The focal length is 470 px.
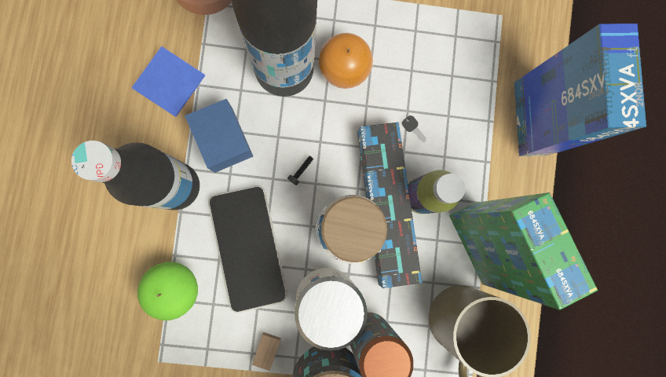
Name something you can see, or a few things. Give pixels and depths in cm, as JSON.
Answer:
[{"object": "block", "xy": [219, 136], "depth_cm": 54.8}, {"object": "tile", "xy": [168, 81], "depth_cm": 59.2}, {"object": "box", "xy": [582, 93], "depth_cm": 47.4}, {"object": "can", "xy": [330, 309], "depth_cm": 47.8}]

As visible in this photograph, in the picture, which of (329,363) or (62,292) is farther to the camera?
(62,292)

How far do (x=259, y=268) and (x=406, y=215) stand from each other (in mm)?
189

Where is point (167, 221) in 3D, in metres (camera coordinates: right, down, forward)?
(-0.204, 0.041, 0.585)

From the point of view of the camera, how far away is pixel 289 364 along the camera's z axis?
579 mm

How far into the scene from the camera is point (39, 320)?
1.860 feet

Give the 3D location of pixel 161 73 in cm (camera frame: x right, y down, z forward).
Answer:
(-21.4, -14.4, 59.2)

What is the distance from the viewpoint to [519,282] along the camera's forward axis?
477mm

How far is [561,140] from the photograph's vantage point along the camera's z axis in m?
0.514

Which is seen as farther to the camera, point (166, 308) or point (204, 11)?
point (204, 11)

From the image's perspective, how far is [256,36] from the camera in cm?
42.2

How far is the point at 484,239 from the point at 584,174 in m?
0.749

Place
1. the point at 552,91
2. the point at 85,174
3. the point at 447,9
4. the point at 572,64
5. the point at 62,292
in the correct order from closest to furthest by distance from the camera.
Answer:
the point at 85,174 < the point at 572,64 < the point at 552,91 < the point at 62,292 < the point at 447,9

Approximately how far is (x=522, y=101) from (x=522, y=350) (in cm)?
30.1

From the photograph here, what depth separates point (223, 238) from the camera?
1.895 ft

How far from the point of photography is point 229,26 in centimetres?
60.7

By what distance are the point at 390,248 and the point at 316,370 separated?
0.162 meters

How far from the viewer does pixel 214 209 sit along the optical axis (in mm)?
580
